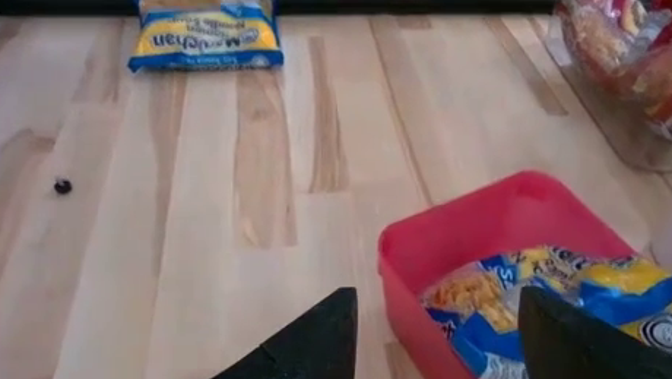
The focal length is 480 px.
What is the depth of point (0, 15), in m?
0.47
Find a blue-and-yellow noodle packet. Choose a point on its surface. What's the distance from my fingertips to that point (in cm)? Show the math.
Where the fingertips would meet: pixel (452, 315), depth ≈ 10.9 cm
Blue-and-yellow noodle packet: pixel (208, 27), depth ≈ 44.1 cm
Ahead = object depth − fingertip depth = 44.1 − 10.9 = 33.2 cm
Right of the fingertips ≈ -19.6 cm
Down from the fingertips ≈ -21.2 cm
Distance = √(ahead² + right² + down²) = √(33.2² + (-19.6)² + (-21.2)²) = 44.0 cm
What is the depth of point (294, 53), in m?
0.48
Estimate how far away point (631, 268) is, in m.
0.22
